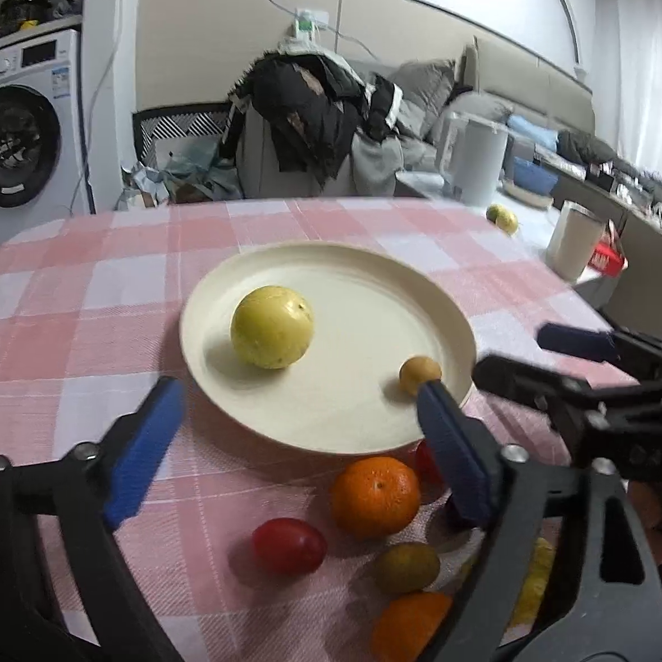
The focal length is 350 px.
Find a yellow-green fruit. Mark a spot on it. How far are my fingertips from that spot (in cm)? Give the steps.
Where the fingertips would meet: pixel (298, 376), depth ≈ 13.1 cm
Yellow-green fruit: pixel (273, 319), depth ≈ 18.8 cm
Ahead = object depth - fingertip depth = 18.8 - 13.1 = 5.7 cm
Right of the fingertips ≈ -1.4 cm
Down from the fingertips ≈ -1.7 cm
Straight-line distance = sqrt(ahead^2 + right^2 + down^2) = sqrt(5.7^2 + (-1.4)^2 + (-1.7)^2) = 6.1 cm
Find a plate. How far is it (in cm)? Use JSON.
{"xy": [379, 314], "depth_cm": 26.4}
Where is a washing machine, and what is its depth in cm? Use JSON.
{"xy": [36, 167], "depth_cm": 98.8}
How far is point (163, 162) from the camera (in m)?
1.680
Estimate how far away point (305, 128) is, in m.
0.977
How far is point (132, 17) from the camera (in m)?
1.088
